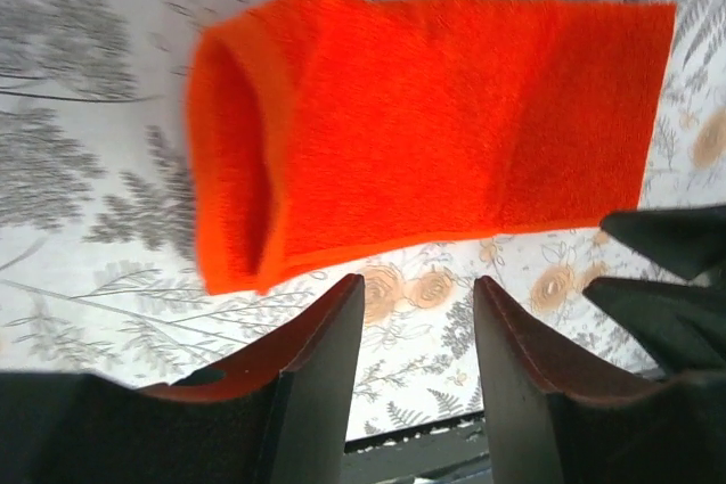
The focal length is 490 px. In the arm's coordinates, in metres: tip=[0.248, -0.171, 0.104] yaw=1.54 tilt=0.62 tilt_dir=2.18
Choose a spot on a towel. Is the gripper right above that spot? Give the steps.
Towel: at (412, 121)
Going straight down, the gripper lands at: (332, 189)
Error right in the image ≈ 0.038 m
Error up in the image ≈ 0.023 m
Image right, in the arm's axes = (cos(yaw), sin(yaw)) = (cos(1.54), sin(1.54)) = (0.031, 1.000)
Image up, in the arm's axes = (-sin(yaw), cos(yaw)) = (-1.000, 0.031)
Move = error right × image right + error up × image up = 0.038 × (0.031, 1.000) + 0.023 × (-1.000, 0.031) = (-0.022, 0.039) m
Target = tip + move = (0.248, -0.171) + (-0.022, 0.039) = (0.226, -0.132) m
Length of the move = √((-0.022)² + 0.039²) = 0.045 m
Lined up (within 0.02 m)? 0.045 ≥ 0.02, so no
